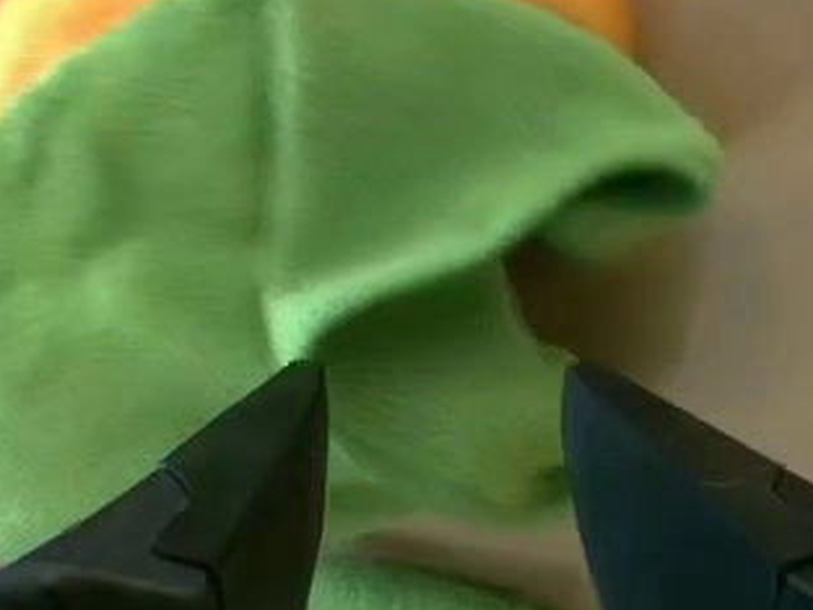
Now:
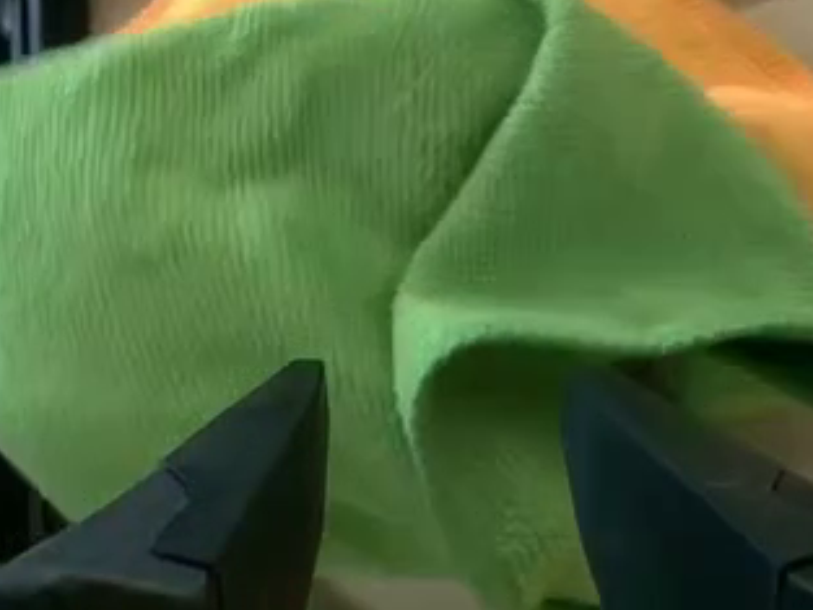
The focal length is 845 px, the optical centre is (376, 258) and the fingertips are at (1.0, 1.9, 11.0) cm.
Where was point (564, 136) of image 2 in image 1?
[338, 87]
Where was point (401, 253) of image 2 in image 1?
[248, 259]
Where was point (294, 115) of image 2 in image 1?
[100, 180]
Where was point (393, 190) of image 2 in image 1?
[216, 207]
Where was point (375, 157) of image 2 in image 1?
[186, 185]
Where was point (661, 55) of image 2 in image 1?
out of view
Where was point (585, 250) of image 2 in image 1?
[405, 178]
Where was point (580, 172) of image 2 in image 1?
[369, 112]
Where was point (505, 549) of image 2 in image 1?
[453, 474]
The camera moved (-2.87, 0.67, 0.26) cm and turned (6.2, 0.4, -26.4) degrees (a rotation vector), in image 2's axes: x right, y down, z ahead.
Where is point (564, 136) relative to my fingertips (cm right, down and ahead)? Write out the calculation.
Match in image 1: (338, 87)
Lens distortion: small
Without the rotation = (338, 87) rotated by (-6.2, -0.4, 26.4) degrees = (391, 177)
Parallax in x = 391 - 564 = -173 px
Pixels from centre = 391 - 376 = 15 px
Depth = (focal length * move right - pixels from centre * move ahead) / parallax = (845 * (-2.87) - 15 * 0.26) / (-173) = (-2425.15 - 3.9) / (-173) = -2429.05 / (-173) = 14.0 cm
Right of the camera = (x - centre x) * depth / focal length = (564 - 376) * 14.0 / 845 = 3.1 cm
Down from the camera = (y - centre y) * depth / focal length = (136 - 258) * 14.0 / 845 = -2.0 cm
From the fingertips = (right, down, depth) - fingertips = (3.1, -2.0, 14.0) - (1.0, 1.9, 11.0) = (2.1, -3.9, 3.0) cm
Would the fingertips close on that exact spot? no
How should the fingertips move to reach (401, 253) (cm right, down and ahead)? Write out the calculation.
Match in image 1: (248, 259)
Lens distortion: small
Without the rotation = (248, 259) rotated by (-6.2, -0.4, 26.4) degrees = (234, 289)
Parallax in x = 234 - 401 = -167 px
Pixels from centre = 234 - 376 = -142 px
Depth = (focal length * move right - pixels from centre * move ahead) / parallax = (845 * (-2.87) - (-142) * 0.26) / (-167) = (-2425.15 - (-36.92)) / (-167) = -2388.23 / (-167) = 14.3 cm
Right of the camera = (x - centre x) * depth / focal length = (401 - 376) * 14.3 / 845 = 0.4 cm
Down from the camera = (y - centre y) * depth / focal length = (253 - 258) * 14.3 / 845 = -0.1 cm
From the fingertips = (right, down, depth) - fingertips = (0.4, -0.1, 14.3) - (1.0, 1.9, 11.0) = (-0.6, -2.0, 3.3) cm
Would the fingertips close on that exact spot? no
